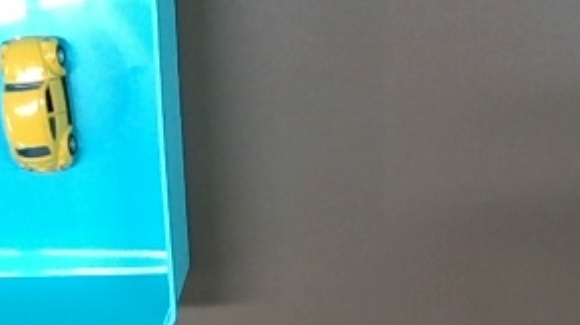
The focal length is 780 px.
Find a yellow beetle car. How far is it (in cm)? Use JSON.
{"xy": [34, 96], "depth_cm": 58.1}
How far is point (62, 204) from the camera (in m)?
0.633
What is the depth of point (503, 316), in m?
0.644
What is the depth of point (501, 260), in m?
0.635
